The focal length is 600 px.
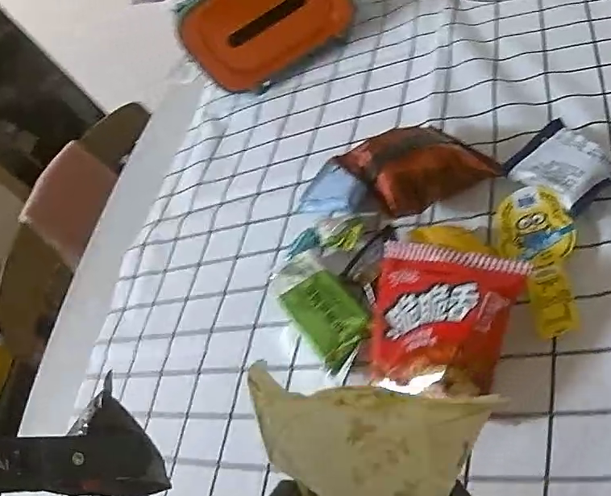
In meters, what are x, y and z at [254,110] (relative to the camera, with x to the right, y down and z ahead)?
(-0.063, -0.165, 0.704)

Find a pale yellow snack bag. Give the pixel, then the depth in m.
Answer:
[372, 474], 0.119 m

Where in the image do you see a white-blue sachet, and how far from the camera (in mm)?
(569, 164), 385 mm

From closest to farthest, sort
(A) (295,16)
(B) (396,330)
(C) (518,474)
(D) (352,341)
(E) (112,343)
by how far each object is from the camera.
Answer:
(C) (518,474), (B) (396,330), (D) (352,341), (E) (112,343), (A) (295,16)

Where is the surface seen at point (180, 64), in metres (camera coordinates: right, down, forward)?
(-0.205, -0.303, 0.936)

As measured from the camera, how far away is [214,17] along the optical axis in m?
0.637

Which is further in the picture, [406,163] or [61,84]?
[61,84]

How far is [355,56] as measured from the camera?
65.9cm

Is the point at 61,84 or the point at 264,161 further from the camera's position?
the point at 61,84

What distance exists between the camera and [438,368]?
0.320 metres

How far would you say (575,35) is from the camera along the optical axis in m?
0.493

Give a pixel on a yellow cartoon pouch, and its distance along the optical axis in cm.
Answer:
(536, 244), 37.0 cm

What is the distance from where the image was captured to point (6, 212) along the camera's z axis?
2185mm

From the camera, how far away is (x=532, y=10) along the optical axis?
1.800 ft

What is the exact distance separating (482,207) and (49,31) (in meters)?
1.171

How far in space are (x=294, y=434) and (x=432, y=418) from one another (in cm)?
3.1

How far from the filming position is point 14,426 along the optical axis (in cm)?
180.6

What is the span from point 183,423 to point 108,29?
102.0 cm

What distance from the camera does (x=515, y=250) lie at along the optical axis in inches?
14.85

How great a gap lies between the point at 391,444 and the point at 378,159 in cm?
32.4
